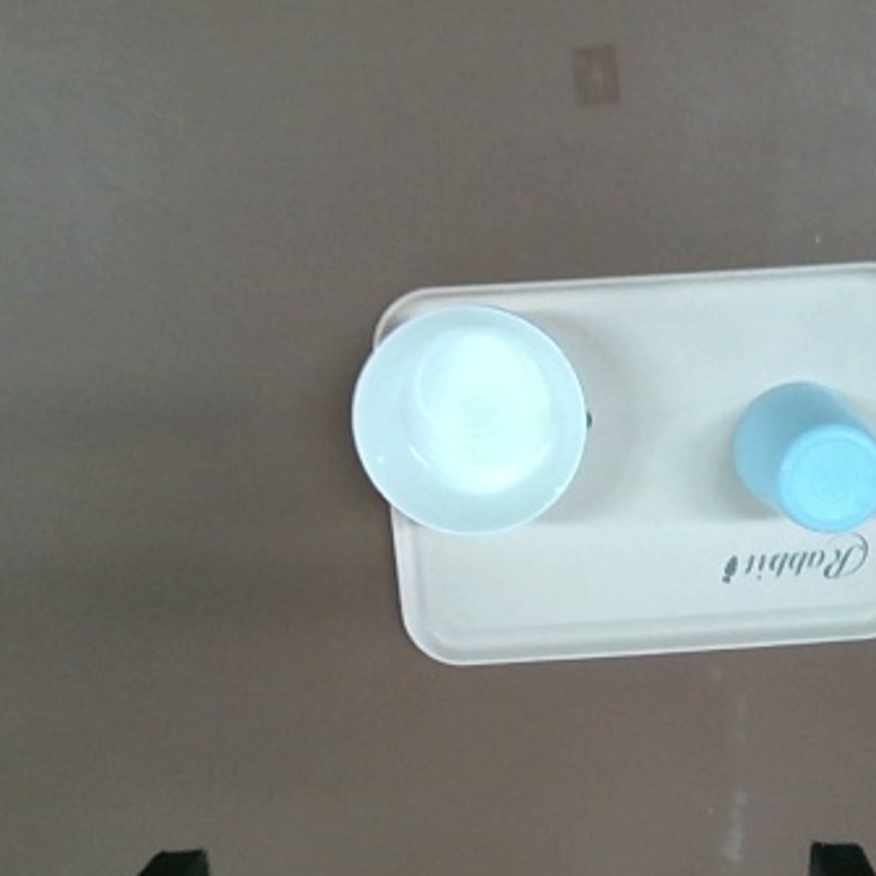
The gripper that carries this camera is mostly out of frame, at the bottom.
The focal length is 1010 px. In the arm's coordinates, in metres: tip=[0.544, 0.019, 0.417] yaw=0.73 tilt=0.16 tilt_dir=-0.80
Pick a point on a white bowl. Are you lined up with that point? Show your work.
White bowl: at (470, 421)
Where the gripper would land: (553, 417)
Gap right in the image ≈ -0.046 m
Gap up in the image ≈ -0.002 m
Image right, in the arm's axes = (cos(yaw), sin(yaw)) = (cos(0.73), sin(0.73)) = (0.745, 0.667)
Image up, in the arm's axes = (-sin(yaw), cos(yaw)) = (-0.667, 0.745)
Move = gap right × image right + gap up × image up = -0.046 × (0.745, 0.667) + (-0.002) × (-0.667, 0.745) = (-0.033, -0.032) m
New position = tip + move = (0.544, 0.019) + (-0.033, -0.032) = (0.511, -0.013) m
Length of the move = √((-0.033)² + (-0.032)²) = 0.046 m
Lined up (within 0.02 m)? 0.046 ≥ 0.02, so no
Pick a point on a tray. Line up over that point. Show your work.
Tray: at (655, 556)
Where the gripper would land: (553, 417)
Gap right in the image ≈ 0.057 m
Gap up in the image ≈ -0.088 m
Image right, in the arm's axes = (cos(yaw), sin(yaw)) = (cos(0.73), sin(0.73)) = (0.745, 0.667)
Image up, in the arm's axes = (-sin(yaw), cos(yaw)) = (-0.667, 0.745)
Move = gap right × image right + gap up × image up = 0.057 × (0.745, 0.667) + (-0.088) × (-0.667, 0.745) = (0.101, -0.028) m
New position = tip + move = (0.544, 0.019) + (0.101, -0.028) = (0.645, -0.009) m
Length of the move = √(0.101² + (-0.028)²) = 0.105 m
Lined up already (within 0.02 m)? 0.105 ≥ 0.02, so no
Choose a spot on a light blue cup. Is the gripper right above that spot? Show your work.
Light blue cup: at (806, 457)
Where the gripper would land: (553, 417)
Gap right in the image ≈ 0.124 m
Gap up in the image ≈ -0.012 m
Image right, in the arm's axes = (cos(yaw), sin(yaw)) = (cos(0.73), sin(0.73)) = (0.745, 0.667)
Image up, in the arm's axes = (-sin(yaw), cos(yaw)) = (-0.667, 0.745)
Move = gap right × image right + gap up × image up = 0.124 × (0.745, 0.667) + (-0.012) × (-0.667, 0.745) = (0.100, 0.074) m
New position = tip + move = (0.544, 0.019) + (0.100, 0.074) = (0.644, 0.093) m
Length of the move = √(0.100² + 0.074²) = 0.124 m
Lined up (within 0.02 m)? 0.124 ≥ 0.02, so no
